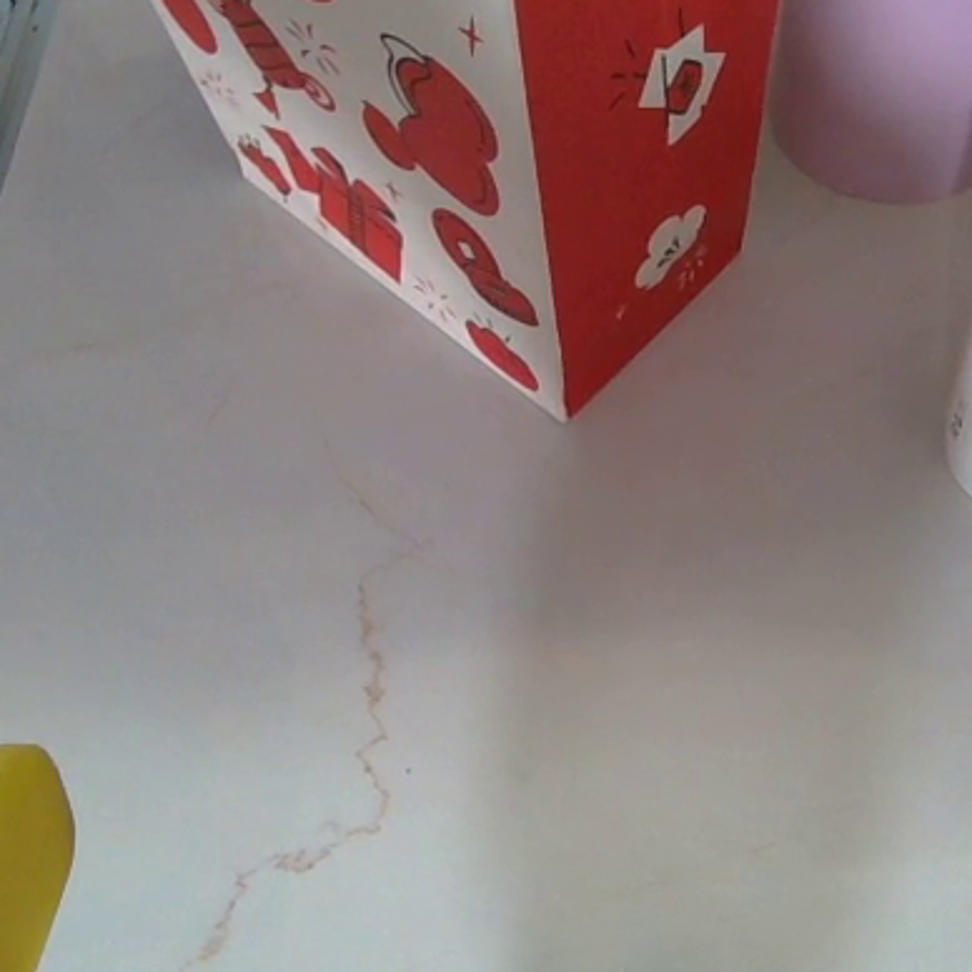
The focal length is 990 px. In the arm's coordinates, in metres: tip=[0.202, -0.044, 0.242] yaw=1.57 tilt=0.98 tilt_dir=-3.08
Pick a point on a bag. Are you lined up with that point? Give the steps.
Bag: at (467, 76)
Going straight down, the gripper lands at: (629, 931)
Offset right in the picture ~ -0.028 m
Offset up in the picture ~ 0.186 m
Picture right, in the arm's axes = (cos(yaw), sin(yaw)) = (cos(1.57), sin(1.57)) = (0.001, 1.000)
Picture up, in the arm's axes = (-sin(yaw), cos(yaw)) = (-1.000, 0.001)
Move = offset right * picture right + offset up * picture up = -0.028 * (0.001, 1.000) + 0.186 * (-1.000, 0.001) = (-0.186, -0.028) m
Target = tip + move = (0.202, -0.044) + (-0.186, -0.028) = (0.016, -0.072) m
Length of the move = sqrt((-0.186)**2 + (-0.028)**2) = 0.188 m
Lined up (within 0.02 m)? 0.188 >= 0.02, so no
